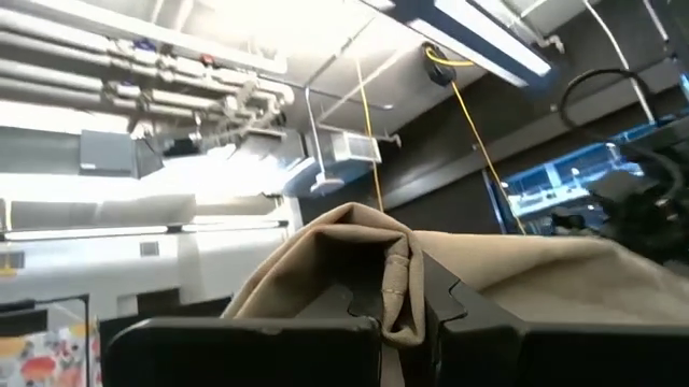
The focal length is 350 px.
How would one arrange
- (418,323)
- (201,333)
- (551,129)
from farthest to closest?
(551,129) > (418,323) > (201,333)

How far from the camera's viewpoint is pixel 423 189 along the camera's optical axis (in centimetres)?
188.5

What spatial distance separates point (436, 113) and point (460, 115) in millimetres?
129

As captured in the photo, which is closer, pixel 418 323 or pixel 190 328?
pixel 190 328

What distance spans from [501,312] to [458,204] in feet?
5.957

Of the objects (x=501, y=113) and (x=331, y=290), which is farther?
(x=501, y=113)

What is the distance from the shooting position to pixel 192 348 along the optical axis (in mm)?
35

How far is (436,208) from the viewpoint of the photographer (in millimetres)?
1854

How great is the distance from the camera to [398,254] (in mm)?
85

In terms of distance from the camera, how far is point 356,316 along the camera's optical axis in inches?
2.39

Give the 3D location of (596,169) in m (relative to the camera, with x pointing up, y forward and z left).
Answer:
(0.125, 1.535, -1.109)

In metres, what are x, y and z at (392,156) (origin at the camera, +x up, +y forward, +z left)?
(0.235, 1.998, -0.256)

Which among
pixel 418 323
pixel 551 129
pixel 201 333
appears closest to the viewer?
pixel 201 333

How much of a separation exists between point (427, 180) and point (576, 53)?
0.873m

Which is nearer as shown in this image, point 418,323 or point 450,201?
point 418,323

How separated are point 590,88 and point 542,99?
188 millimetres

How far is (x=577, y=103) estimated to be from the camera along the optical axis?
1527 millimetres

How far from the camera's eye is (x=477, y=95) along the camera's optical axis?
177.0 cm

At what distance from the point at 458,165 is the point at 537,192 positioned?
0.394m

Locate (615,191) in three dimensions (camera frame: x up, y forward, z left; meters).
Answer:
(0.005, 0.327, -0.254)

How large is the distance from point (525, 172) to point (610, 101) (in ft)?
1.445

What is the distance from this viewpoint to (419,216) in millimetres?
1904

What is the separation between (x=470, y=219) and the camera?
5.777 feet
